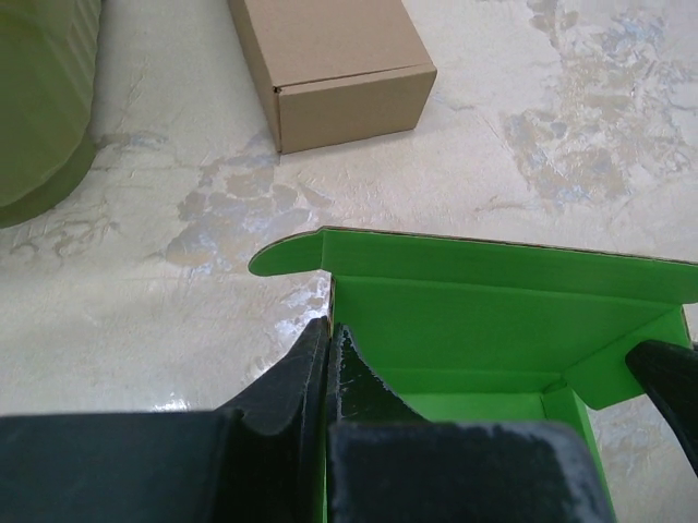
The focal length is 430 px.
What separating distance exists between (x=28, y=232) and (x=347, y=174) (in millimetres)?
177

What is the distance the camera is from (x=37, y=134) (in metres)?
0.189

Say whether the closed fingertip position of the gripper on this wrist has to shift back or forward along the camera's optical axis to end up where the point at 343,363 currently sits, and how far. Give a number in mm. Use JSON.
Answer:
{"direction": "back", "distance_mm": 43}

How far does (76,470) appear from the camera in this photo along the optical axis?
3.0 cm

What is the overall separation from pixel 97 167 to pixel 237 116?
0.285ft

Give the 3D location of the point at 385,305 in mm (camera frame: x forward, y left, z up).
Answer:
(144, -10, -14)

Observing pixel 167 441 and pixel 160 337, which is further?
pixel 160 337

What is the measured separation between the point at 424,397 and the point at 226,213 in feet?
0.484

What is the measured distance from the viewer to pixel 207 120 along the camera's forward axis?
26.5 cm

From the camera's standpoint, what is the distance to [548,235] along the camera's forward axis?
263 millimetres

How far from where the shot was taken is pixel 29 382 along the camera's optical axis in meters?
0.197

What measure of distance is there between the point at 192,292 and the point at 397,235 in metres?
0.145

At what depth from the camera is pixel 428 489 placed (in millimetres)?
30

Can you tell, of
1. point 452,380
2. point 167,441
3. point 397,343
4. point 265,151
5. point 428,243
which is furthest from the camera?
point 265,151

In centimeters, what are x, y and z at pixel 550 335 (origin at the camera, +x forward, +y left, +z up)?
(16.0, -7.3, -2.6)

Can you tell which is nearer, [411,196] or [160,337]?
[160,337]

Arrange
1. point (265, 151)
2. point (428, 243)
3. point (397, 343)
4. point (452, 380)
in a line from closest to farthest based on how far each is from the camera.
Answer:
point (428, 243)
point (397, 343)
point (452, 380)
point (265, 151)

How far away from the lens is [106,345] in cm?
20.8

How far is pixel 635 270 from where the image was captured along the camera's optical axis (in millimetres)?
126

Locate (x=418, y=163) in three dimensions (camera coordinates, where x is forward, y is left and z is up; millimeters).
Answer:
(271, -40, 64)

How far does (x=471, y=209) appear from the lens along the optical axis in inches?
10.37

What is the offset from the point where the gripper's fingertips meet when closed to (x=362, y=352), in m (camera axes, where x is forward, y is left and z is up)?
(0.024, -0.011, -0.011)

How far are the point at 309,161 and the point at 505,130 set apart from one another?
0.453 ft

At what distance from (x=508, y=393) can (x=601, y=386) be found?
0.162 feet

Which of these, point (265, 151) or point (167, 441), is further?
point (265, 151)

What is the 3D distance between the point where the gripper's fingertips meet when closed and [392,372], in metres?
0.052

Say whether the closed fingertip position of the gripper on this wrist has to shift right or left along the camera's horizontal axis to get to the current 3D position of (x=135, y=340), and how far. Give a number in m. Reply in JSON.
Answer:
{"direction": "left", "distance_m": 0.102}
